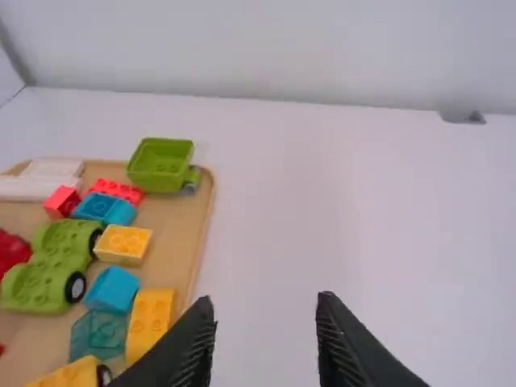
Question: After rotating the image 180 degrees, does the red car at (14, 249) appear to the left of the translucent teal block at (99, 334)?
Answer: no

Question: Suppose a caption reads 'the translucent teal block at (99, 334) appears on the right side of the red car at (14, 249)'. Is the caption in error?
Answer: no

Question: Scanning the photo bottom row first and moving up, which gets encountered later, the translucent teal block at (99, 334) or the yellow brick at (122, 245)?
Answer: the yellow brick

